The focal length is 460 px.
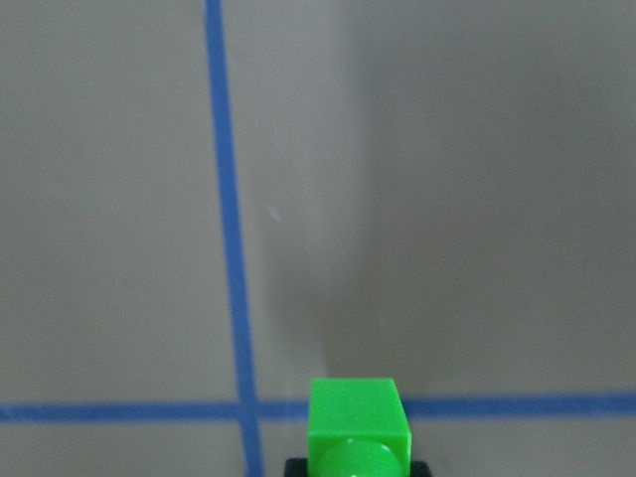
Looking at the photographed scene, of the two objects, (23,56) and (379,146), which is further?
(23,56)

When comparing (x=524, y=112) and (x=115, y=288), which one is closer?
(x=524, y=112)

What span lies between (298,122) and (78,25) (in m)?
0.14

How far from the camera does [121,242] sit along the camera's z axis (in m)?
0.25

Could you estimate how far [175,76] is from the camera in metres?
0.24

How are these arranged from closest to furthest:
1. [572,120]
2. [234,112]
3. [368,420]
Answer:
1. [368,420]
2. [572,120]
3. [234,112]

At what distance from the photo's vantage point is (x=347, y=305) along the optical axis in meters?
0.23

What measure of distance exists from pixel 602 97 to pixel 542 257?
7.7cm

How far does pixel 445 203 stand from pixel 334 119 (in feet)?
0.22

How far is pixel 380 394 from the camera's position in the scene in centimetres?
16.5

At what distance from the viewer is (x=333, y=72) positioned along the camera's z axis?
0.746 ft

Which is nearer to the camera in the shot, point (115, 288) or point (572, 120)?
point (572, 120)

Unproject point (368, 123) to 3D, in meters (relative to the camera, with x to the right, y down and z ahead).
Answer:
(0.024, -0.055, 0.224)

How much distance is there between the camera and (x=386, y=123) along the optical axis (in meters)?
0.22

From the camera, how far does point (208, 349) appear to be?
0.777 ft

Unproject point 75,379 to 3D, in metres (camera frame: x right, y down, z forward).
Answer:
(-0.133, 0.077, 0.250)

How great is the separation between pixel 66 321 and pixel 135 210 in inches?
2.88

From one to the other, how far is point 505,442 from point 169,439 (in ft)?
0.55

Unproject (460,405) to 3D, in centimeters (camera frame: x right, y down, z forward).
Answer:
(6.6, 7.9, 21.5)

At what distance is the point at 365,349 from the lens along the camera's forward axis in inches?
8.79

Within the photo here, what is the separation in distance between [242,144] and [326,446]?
151 millimetres

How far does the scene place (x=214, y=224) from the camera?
0.24 meters

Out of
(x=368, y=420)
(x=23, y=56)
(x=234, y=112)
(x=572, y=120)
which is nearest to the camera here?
(x=368, y=420)
